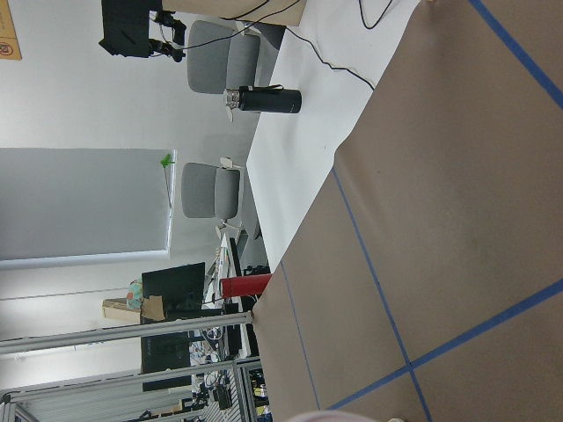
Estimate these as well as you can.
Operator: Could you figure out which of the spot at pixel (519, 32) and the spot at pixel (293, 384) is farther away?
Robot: the spot at pixel (293, 384)
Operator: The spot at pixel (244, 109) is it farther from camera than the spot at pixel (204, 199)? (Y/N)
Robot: N
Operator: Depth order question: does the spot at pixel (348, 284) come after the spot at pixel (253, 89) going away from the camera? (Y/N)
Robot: N
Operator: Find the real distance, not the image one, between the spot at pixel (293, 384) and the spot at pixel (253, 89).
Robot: ~82.6 cm
